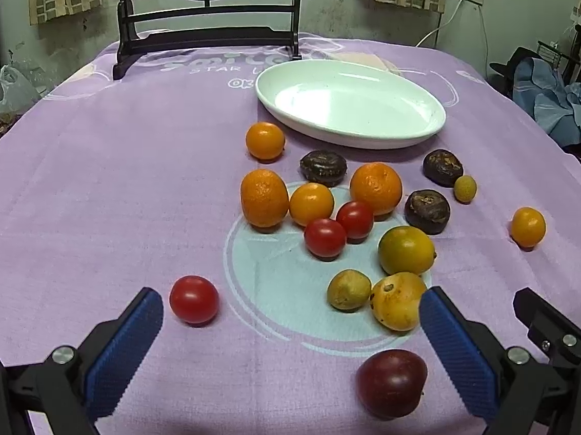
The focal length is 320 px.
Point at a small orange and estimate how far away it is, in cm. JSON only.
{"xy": [374, 185], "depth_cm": 24.8}
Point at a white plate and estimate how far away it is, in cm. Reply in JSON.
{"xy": [345, 104], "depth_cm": 41.9}
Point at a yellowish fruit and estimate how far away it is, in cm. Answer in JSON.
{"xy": [397, 295], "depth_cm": 17.0}
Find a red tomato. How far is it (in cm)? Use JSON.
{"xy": [194, 298], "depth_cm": 17.1}
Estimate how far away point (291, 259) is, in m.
0.227
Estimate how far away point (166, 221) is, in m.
0.245
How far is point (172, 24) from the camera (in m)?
1.029
